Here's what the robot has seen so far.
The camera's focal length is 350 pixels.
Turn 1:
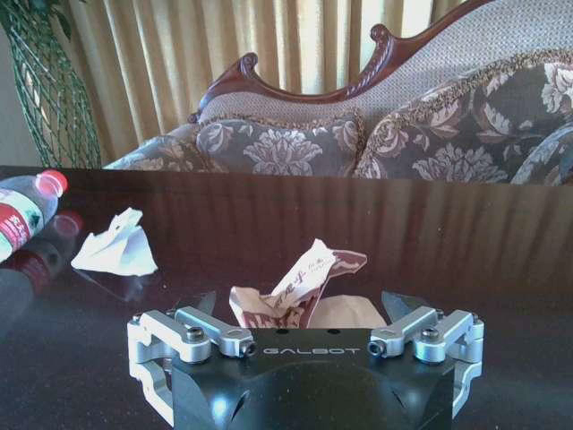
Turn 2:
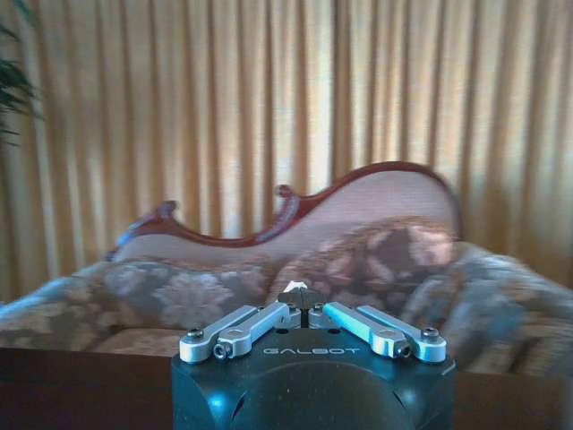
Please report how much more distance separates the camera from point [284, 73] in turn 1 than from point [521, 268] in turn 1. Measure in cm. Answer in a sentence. Behind point [521, 268] in turn 1, at a greater camera distance, sits point [284, 73] in turn 1, by 178.3 centimetres.
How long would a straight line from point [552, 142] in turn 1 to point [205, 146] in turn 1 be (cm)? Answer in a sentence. Measured in 3D, the distance from point [552, 142] in turn 1 to point [205, 146] in turn 1 is 119.8 centimetres.
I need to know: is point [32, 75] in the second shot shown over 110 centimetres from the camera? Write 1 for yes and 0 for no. 1
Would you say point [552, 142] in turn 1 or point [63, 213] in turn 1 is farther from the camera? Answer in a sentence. Checking point [552, 142] in turn 1 against point [63, 213] in turn 1, the farther from the camera turns out to be point [552, 142] in turn 1.
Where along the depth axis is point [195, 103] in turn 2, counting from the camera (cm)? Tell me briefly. Point [195, 103] in turn 2 is at a depth of 214.9 centimetres.
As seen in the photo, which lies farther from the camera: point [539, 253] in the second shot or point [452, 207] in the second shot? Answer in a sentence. Of point [539, 253] in the second shot and point [452, 207] in the second shot, the more remote from the camera is point [539, 253] in the second shot.
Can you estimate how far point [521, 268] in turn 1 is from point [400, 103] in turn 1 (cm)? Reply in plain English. Straight-line distance, point [400, 103] in turn 1 to point [521, 268] in turn 1: 127.4 centimetres.
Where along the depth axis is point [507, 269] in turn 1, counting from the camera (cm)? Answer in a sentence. From the lens, point [507, 269] in turn 1 is about 28.8 centimetres away.
